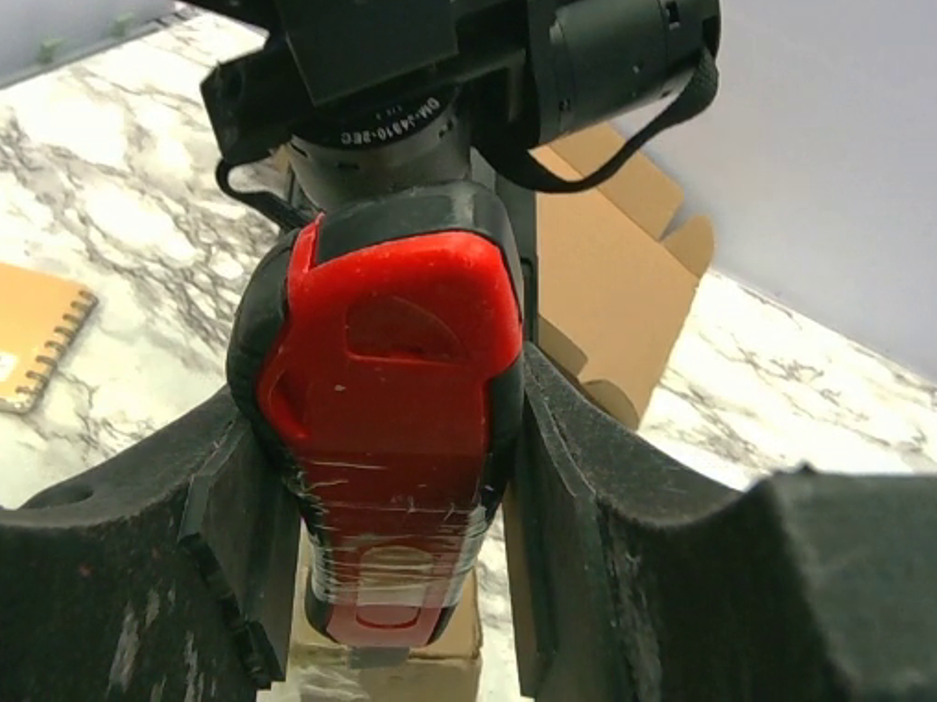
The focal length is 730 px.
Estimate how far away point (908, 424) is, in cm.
68.3
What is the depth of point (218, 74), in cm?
18.8
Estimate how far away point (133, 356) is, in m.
0.49
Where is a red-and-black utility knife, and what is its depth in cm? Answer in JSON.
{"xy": [379, 371], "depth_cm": 9.2}
